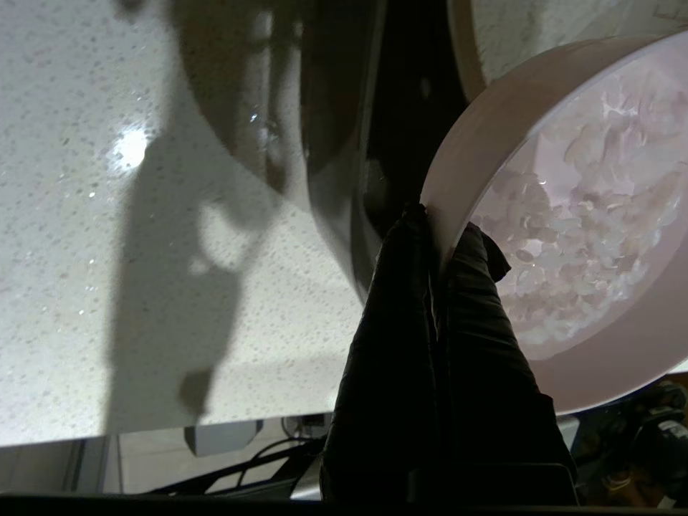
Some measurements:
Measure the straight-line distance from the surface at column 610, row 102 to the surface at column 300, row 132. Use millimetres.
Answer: 230
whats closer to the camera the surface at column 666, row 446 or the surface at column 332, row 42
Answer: surface at column 332, row 42
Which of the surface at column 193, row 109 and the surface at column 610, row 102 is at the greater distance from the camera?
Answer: surface at column 193, row 109
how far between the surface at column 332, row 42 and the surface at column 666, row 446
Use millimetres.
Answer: 658
